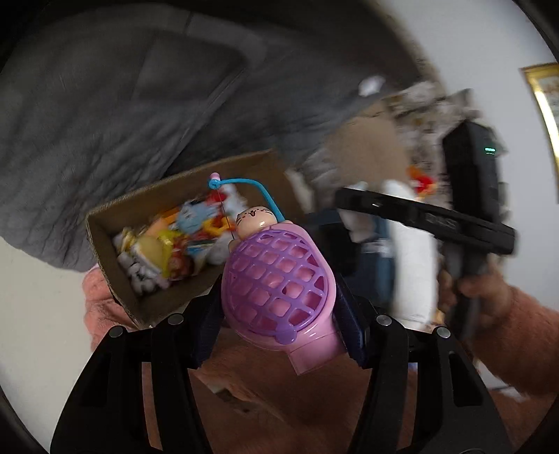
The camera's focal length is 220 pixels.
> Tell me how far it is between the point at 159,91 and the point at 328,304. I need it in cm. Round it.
18 cm
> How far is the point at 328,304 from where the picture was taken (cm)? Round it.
9 cm
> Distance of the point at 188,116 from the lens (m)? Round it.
0.18 m
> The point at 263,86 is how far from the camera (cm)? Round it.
19 cm
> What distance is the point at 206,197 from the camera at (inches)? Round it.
20 in
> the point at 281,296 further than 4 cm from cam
yes
